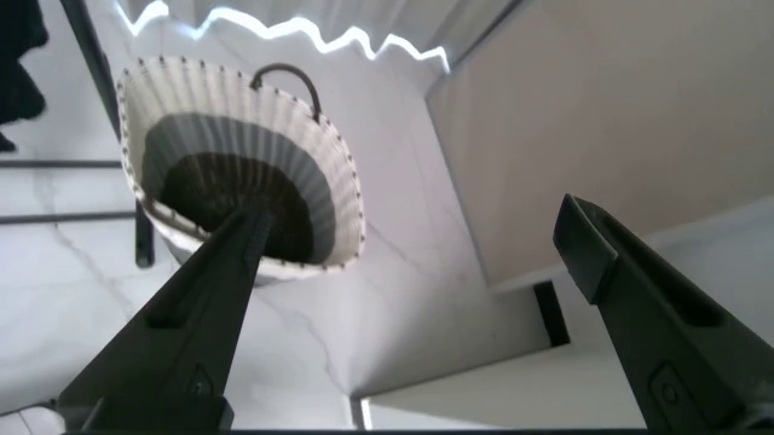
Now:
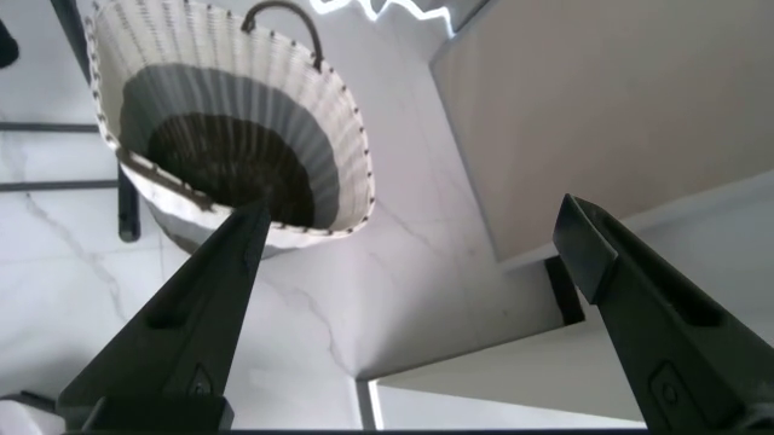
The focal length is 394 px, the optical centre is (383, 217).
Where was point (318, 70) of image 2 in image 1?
[317, 121]
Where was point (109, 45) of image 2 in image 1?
[135, 101]
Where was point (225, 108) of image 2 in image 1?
[234, 148]
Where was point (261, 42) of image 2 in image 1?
[267, 97]
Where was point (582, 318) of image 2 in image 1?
[567, 340]
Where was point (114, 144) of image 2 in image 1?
[139, 193]
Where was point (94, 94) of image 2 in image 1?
[124, 150]
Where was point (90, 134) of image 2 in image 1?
[112, 169]
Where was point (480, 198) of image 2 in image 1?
[471, 225]
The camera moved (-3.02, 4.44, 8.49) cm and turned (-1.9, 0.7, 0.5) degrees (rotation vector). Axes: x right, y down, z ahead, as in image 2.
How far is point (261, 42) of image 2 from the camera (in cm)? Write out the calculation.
Same point in image 1: (267, 97)
Lens distortion: small
With the camera's turn undone = (267, 97) rotated by (1.9, -0.7, -0.5) degrees = (259, 83)
Disparity in y = 83 − 42 = 41 px
Pixels from centre = 83 − 217 = -134 px
Depth = (focal length × move down − pixels from centre × move ahead) ÷ disparity = (394 × 4.44 − (-134) × 8.49) ÷ 41 = (1749.36 − (-1137.66)) ÷ 41 = 2887.02 ÷ 41 = 70.4 cm
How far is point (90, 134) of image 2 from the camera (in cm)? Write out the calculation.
Same point in image 1: (112, 169)
Lens distortion: small
With the camera's turn undone = (112, 169) rotated by (1.9, -0.7, -0.5) degrees = (103, 158)
Disparity in y = 158 − 134 = 24 px
Pixels from centre = 158 − 217 = -59 px
Depth = (focal length × move down − pixels from centre × move ahead) ÷ disparity = (394 × 4.44 − (-59) × 8.49) ÷ 24 = (1749.36 − (-500.91)) ÷ 24 = 2250.27 ÷ 24 = 93.8 cm
